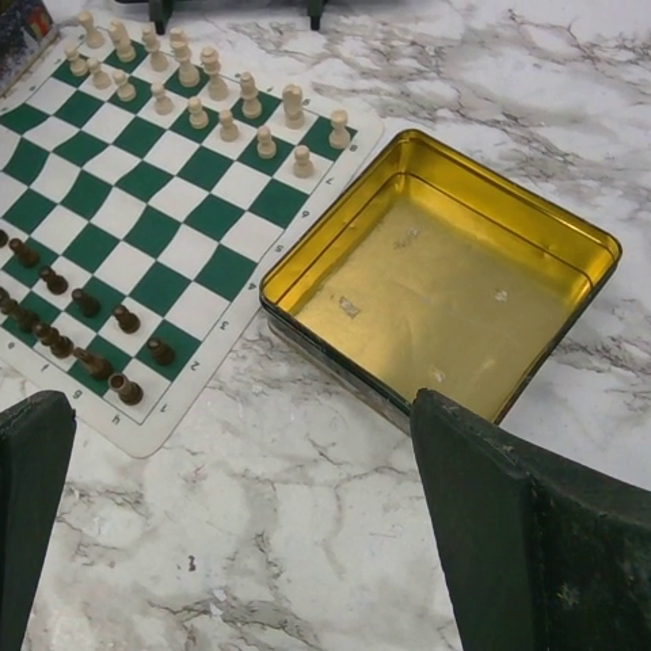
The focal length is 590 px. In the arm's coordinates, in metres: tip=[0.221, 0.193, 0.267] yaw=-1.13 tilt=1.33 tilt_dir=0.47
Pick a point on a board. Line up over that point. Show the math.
Board: pixel (149, 206)
Where the gripper would land: (309, 531)
Offset right in the image ≈ -0.120 m
Offset up in the image ≈ 0.257 m
Image right, in the arm's axes = (cos(yaw), sin(yaw)) = (cos(-1.13), sin(-1.13)) = (0.427, -0.904)
Image up, in the arm's axes = (-sin(yaw), cos(yaw)) = (0.904, 0.427)
Move = offset right × image right + offset up × image up = -0.120 × (0.427, -0.904) + 0.257 × (0.904, 0.427) = (0.181, 0.218) m
Target = tip + move = (0.221, 0.193) + (0.181, 0.218) = (0.402, 0.411) m
Distance to move = √(0.181² + 0.218²) = 0.283 m
Already lined up (within 0.02 m)? 0.283 ≥ 0.02, so no
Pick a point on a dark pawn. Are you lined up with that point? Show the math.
Dark pawn: pixel (162, 351)
Where the gripper would land: (309, 531)
Offset right in the image ≈ -0.099 m
Offset up in the image ≈ 0.123 m
Image right, in the arm's axes = (cos(yaw), sin(yaw)) = (cos(-1.13), sin(-1.13)) = (0.427, -0.904)
Image up, in the arm's axes = (-sin(yaw), cos(yaw)) = (0.904, 0.427)
Move = offset right × image right + offset up × image up = -0.099 × (0.427, -0.904) + 0.123 × (0.904, 0.427) = (0.069, 0.142) m
Target = tip + move = (0.221, 0.193) + (0.069, 0.142) = (0.290, 0.335) m
Distance to move = √(0.069² + 0.142²) = 0.158 m
Lined up (within 0.02 m)? 0.158 ≥ 0.02, so no
